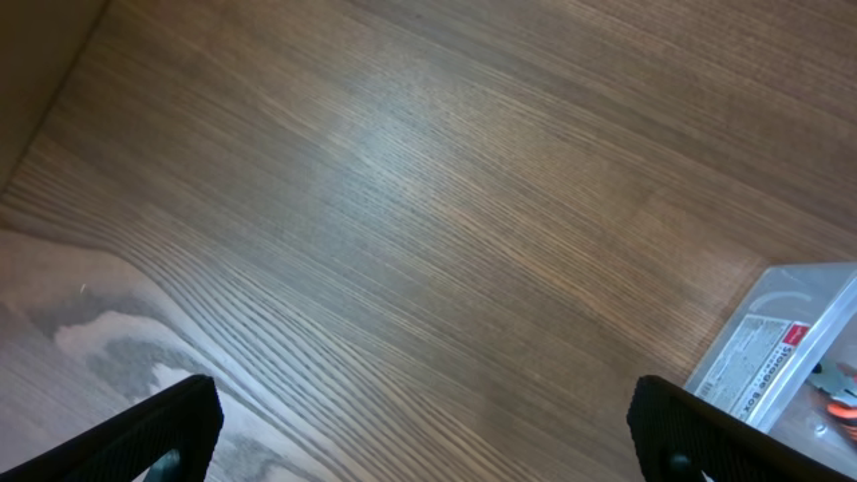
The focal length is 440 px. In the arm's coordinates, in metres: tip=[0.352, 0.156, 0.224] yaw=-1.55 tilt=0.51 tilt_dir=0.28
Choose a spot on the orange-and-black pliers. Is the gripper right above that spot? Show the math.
Orange-and-black pliers: pixel (828, 379)
Spot straight below the gripper: (472, 297)
Gap right in the picture ≈ 0.243 m
Gap up in the picture ≈ -0.051 m
Picture right, in the arm's axes = (cos(yaw), sin(yaw)) = (cos(-1.55), sin(-1.55)) = (0.021, -1.000)
Picture up, in the arm's axes = (-sin(yaw), cos(yaw)) = (1.000, 0.021)
Move = gap right × picture right + gap up × picture up = 0.243 × (0.021, -1.000) + (-0.051) × (1.000, 0.021) = (-0.046, -0.244) m
New position = tip + move = (0.352, 0.156) + (-0.046, -0.244) = (0.306, -0.088) m
Length of the move = √((-0.046)² + (-0.244)²) = 0.248 m
Lined up (within 0.02 m)? 0.248 ≥ 0.02, so no
